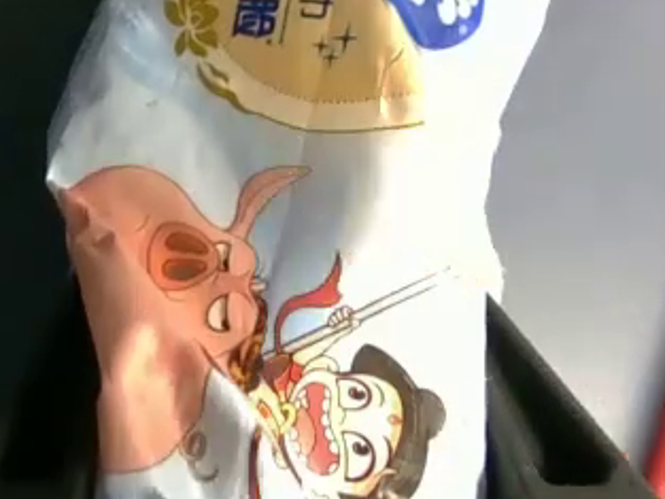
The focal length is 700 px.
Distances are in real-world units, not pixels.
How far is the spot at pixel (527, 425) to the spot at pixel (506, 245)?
111 mm
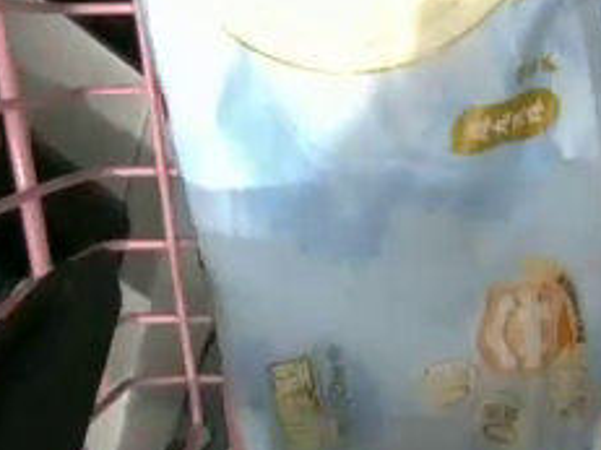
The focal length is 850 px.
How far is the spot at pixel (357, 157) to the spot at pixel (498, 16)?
31 mm
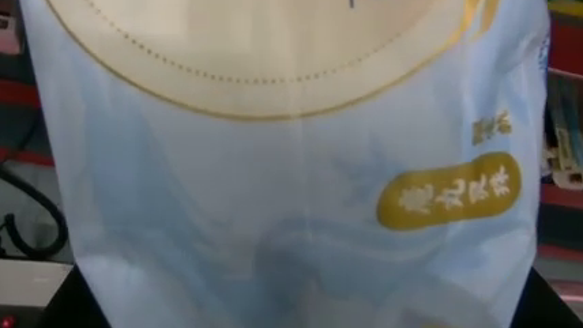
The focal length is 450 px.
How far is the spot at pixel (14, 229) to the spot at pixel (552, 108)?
1191 mm
